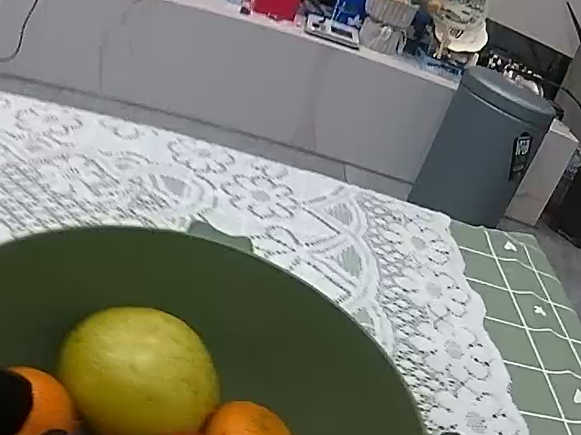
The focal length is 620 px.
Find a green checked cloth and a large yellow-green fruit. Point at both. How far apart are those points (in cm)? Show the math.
Green checked cloth: at (565, 397), depth ≈ 40.0 cm
Large yellow-green fruit: at (139, 371), depth ≈ 23.8 cm
Offset in the image plane ≈ 27.5 cm
Depth offset = 40.0 - 23.8 = 16.2 cm
Straight-line distance = sqrt(offset in the image plane^2 + depth offset^2) = sqrt(27.5^2 + 16.2^2) = 31.9 cm
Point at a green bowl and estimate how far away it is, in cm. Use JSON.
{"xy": [284, 349], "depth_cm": 27.5}
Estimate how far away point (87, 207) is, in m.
0.417
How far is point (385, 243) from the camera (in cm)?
49.5
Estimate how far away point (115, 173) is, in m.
0.464
